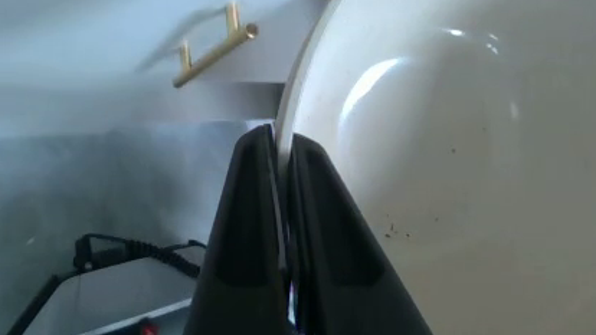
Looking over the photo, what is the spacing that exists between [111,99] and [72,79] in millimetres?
122

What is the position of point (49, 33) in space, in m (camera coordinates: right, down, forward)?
(-0.171, -0.092, 0.303)

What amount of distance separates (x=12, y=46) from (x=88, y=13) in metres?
0.075

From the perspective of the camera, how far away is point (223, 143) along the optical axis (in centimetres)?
104.5

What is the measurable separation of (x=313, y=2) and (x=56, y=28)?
18.8 centimetres

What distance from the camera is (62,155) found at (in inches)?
33.49

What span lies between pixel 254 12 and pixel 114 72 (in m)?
0.169

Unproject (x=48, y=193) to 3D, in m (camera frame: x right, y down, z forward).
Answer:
(-0.476, 0.049, 0.839)

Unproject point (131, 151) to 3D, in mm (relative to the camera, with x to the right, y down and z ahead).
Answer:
(-341, -32, 924)

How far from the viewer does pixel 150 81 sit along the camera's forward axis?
0.508 m

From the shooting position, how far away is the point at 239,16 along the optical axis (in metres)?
0.346

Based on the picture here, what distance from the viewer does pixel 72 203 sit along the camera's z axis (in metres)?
0.866

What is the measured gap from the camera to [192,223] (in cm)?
101.0

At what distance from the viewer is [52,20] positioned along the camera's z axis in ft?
0.939

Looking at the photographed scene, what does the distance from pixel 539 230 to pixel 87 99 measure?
0.495 m

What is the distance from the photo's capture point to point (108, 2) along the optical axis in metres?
0.276

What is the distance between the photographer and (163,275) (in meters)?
0.770
